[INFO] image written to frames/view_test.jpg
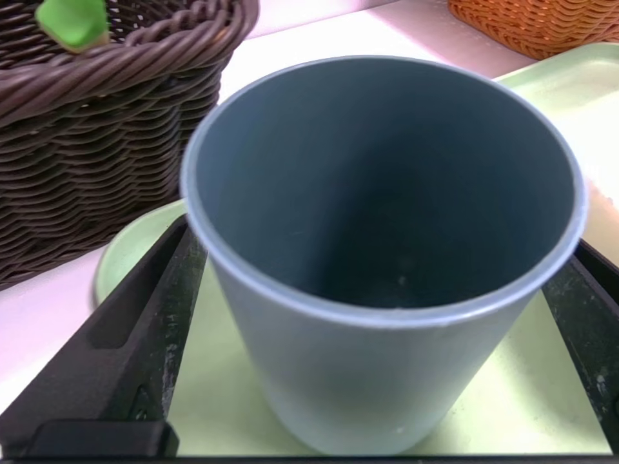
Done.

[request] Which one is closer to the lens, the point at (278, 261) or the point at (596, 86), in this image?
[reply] the point at (278, 261)
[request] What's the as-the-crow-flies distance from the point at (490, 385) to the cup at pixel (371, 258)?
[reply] 6.6 cm
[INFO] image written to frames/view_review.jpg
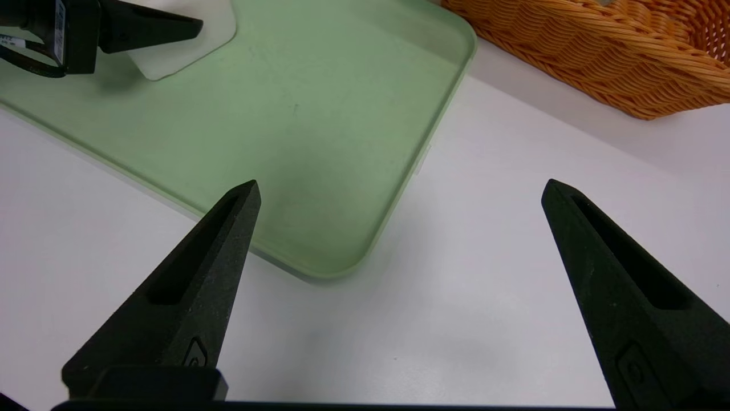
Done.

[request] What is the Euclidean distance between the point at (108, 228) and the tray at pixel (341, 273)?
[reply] 16.4 cm
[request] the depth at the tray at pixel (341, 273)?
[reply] 25.0 cm
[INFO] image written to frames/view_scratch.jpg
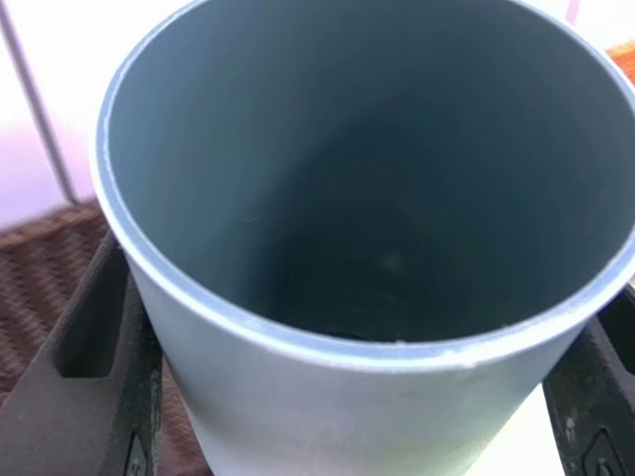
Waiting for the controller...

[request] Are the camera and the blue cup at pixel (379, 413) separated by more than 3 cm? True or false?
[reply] true
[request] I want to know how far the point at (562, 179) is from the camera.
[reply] 9.3 cm
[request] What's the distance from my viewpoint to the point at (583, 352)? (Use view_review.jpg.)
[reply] 25.3 cm
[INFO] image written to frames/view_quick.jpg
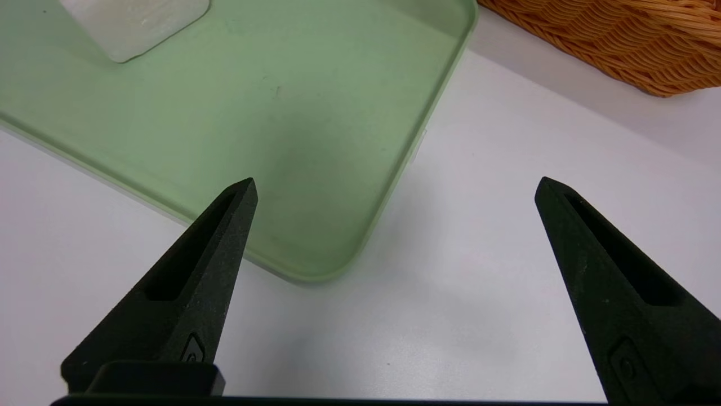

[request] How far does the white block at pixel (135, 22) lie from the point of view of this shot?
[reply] 24.1 cm
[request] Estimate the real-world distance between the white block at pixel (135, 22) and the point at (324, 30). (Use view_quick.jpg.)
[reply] 13.0 cm
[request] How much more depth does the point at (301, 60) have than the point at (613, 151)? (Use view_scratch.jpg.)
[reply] 2.8 cm
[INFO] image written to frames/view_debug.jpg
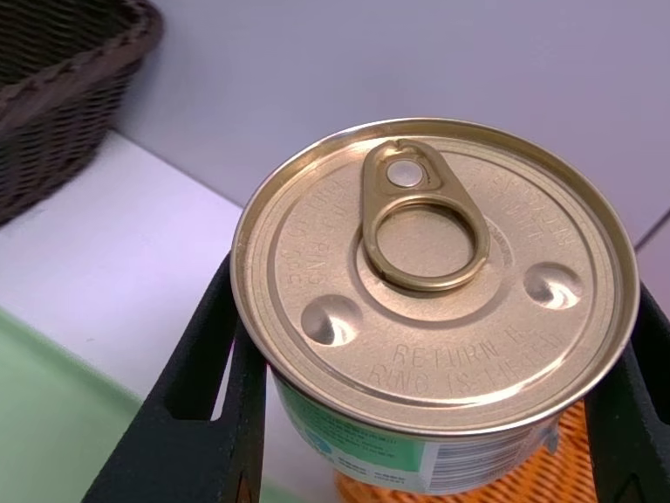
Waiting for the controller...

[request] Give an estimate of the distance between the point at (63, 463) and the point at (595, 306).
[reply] 24.8 cm
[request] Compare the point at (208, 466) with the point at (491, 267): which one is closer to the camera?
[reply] the point at (208, 466)
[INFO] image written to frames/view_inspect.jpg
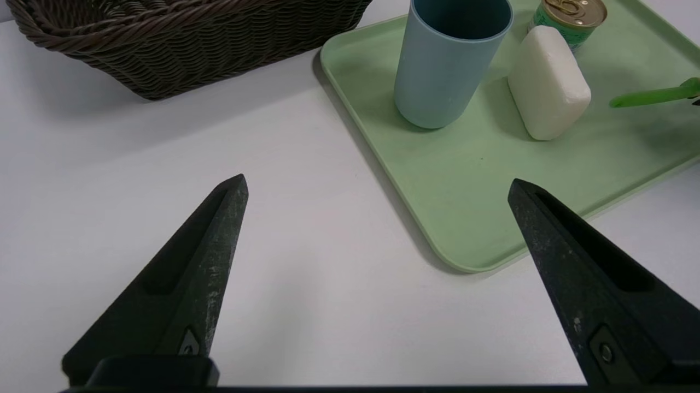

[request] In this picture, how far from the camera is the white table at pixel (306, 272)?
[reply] 26.1 cm
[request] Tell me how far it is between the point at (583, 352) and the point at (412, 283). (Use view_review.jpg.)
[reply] 12.6 cm
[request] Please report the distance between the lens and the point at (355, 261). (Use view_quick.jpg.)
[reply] 24.0 cm
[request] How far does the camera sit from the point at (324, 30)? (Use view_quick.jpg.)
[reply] 28.4 cm
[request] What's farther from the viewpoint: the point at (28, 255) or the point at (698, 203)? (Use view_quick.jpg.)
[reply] the point at (698, 203)
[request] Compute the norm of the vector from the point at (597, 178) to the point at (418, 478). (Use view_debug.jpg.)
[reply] 23.9 cm
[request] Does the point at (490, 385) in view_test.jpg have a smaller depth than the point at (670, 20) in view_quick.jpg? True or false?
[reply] true
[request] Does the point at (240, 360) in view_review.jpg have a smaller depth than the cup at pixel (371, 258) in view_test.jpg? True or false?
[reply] false
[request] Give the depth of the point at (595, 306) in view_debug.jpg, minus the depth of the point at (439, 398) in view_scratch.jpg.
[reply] 2.9 cm
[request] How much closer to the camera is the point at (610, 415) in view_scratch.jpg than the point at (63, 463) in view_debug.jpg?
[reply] 17.2 cm
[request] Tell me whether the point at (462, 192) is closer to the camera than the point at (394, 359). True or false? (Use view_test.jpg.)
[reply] false
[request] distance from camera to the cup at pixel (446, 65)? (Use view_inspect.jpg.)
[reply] 24.7 cm
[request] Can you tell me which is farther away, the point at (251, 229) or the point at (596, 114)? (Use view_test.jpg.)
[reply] the point at (596, 114)
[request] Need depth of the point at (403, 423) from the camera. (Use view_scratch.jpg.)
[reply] 6.6 cm
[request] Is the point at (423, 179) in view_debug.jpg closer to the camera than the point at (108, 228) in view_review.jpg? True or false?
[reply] true
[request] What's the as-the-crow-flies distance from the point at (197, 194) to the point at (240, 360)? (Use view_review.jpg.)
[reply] 11.9 cm
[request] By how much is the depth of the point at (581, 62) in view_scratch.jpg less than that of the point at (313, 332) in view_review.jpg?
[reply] 15.7 cm
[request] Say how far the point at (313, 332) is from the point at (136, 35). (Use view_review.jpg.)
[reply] 22.5 cm
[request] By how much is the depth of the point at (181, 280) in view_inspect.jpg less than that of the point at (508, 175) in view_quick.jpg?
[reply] 19.1 cm
